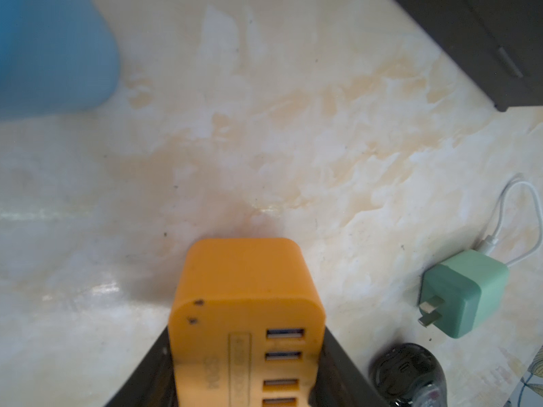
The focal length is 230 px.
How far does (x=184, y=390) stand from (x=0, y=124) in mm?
94

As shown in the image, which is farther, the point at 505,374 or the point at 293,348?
the point at 505,374

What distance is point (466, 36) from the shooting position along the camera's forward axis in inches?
3.95

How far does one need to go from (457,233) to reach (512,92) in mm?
90

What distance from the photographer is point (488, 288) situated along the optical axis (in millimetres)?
163

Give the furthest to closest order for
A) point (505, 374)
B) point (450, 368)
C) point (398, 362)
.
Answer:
point (505, 374) > point (450, 368) > point (398, 362)

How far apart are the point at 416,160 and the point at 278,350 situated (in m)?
0.117

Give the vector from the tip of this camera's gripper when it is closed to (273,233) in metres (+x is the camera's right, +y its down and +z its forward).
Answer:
(0.011, -0.035, 0.014)

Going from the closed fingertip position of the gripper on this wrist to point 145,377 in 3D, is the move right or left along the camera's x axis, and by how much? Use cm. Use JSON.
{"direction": "left", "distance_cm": 2.5}

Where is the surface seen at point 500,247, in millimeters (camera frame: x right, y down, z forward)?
(192, 35, 216)

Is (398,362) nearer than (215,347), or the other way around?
(215,347)

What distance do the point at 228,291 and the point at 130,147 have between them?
0.180 ft

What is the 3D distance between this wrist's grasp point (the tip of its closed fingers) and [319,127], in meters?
0.085

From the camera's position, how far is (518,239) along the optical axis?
22.5cm

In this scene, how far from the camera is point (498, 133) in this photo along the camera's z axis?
6.21 inches

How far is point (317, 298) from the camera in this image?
0.074 metres

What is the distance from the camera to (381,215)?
5.42 inches

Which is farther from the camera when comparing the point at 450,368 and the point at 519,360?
the point at 519,360

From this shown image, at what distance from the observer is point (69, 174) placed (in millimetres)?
67

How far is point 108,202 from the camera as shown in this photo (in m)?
0.075

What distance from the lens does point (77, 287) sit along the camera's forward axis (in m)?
0.079

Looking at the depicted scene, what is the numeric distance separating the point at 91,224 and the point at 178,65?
0.059 meters

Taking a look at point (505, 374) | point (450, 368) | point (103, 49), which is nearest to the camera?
point (103, 49)

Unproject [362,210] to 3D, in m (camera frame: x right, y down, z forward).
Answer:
(0.048, 0.003, 0.130)

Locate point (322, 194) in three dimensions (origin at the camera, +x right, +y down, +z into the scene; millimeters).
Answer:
(24, -4, 114)

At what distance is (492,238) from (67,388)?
0.274 metres

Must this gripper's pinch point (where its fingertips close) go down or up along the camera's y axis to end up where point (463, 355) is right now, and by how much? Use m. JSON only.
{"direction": "down", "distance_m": 0.103}
